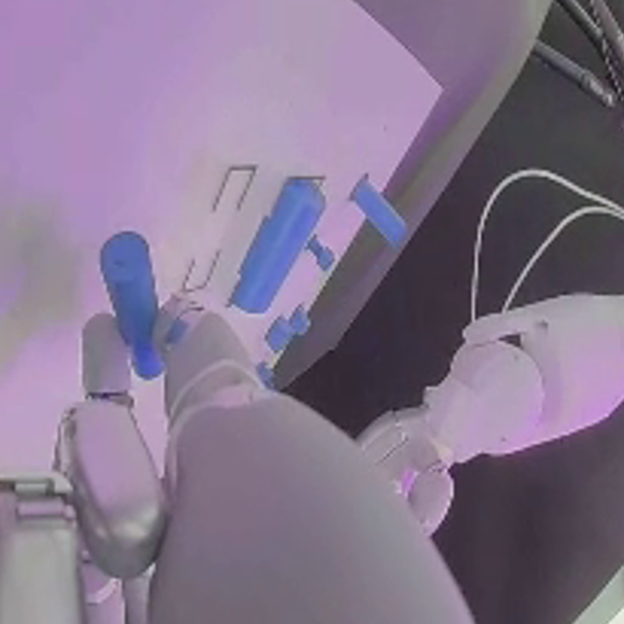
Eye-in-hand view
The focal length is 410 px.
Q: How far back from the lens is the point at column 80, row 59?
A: 0.089 m
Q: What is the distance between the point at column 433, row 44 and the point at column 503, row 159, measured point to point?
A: 0.535 m
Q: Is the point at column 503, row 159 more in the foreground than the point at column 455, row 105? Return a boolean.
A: False
